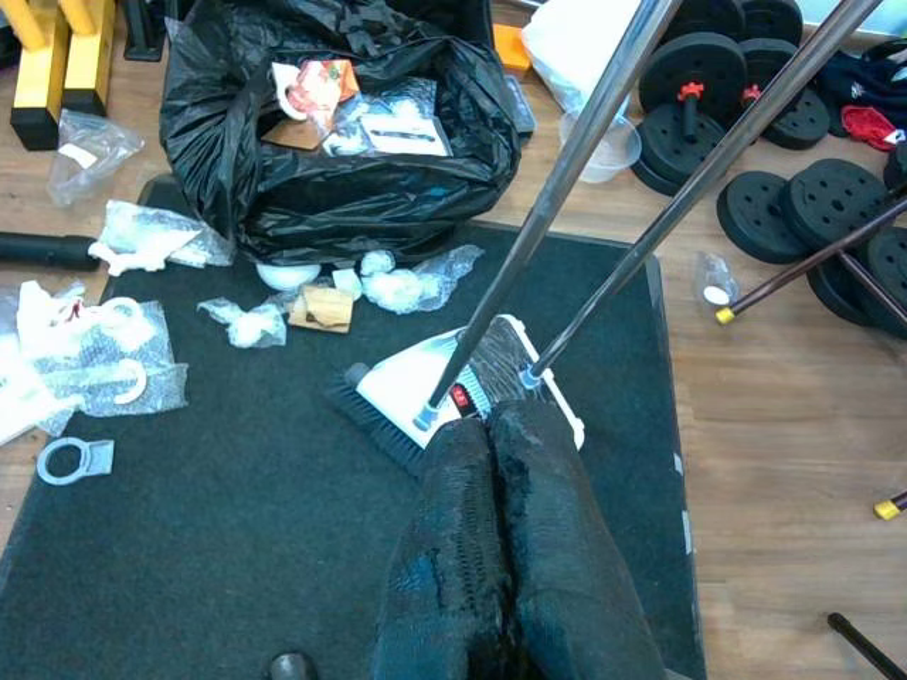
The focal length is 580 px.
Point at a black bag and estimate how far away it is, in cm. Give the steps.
Pixel: (294, 206)
Edges: (160, 132), (516, 132)
Apparent size = 516 - 160 = 356 px
True size ≈ 49.0 cm
Distance from the camera = focal length × true size / apparent size = 580 × 49.0 / 356 = 79.8 cm
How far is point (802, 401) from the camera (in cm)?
100.9
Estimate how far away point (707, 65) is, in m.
1.10
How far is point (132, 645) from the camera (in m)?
0.69
